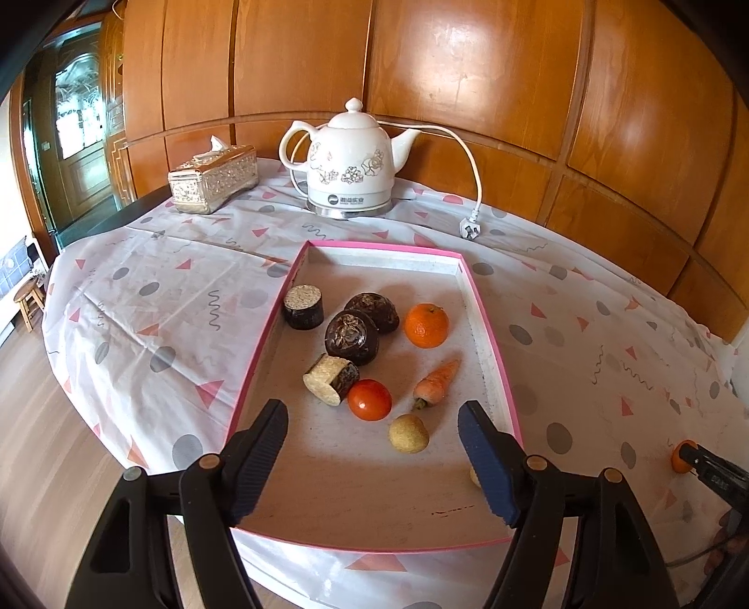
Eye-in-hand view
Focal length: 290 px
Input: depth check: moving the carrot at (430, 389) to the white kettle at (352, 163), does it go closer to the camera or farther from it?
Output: farther
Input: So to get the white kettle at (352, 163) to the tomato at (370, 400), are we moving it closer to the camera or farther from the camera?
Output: closer
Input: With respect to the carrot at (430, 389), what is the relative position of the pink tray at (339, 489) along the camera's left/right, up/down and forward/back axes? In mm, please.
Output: 63 to the left, 59 down, 37 back
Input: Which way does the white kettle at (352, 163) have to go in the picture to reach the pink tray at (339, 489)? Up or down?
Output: down
